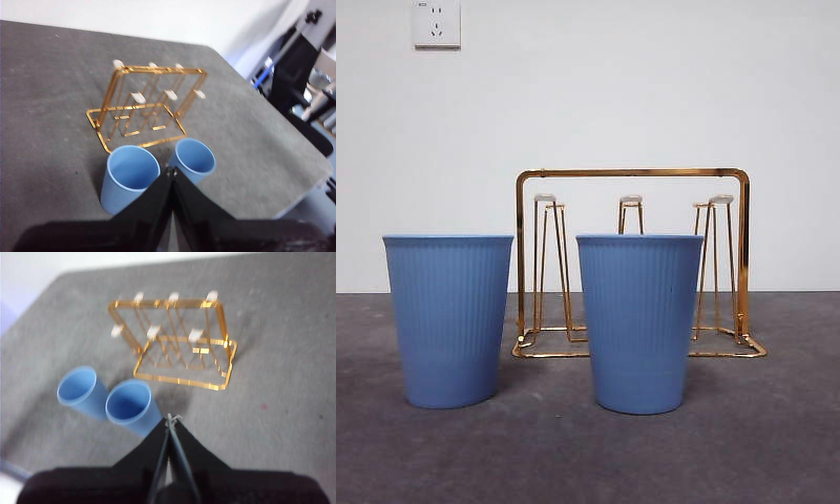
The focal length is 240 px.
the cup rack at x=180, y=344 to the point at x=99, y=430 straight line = 0.274 metres
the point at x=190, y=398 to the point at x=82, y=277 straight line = 0.750 metres
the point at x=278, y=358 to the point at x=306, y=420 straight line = 0.136 metres
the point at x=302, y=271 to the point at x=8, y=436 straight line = 0.831 metres
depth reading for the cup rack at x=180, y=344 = 0.585 metres
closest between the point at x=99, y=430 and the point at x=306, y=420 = the point at x=306, y=420
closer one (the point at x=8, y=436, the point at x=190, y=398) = the point at x=190, y=398
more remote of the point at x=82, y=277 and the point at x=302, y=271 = the point at x=82, y=277
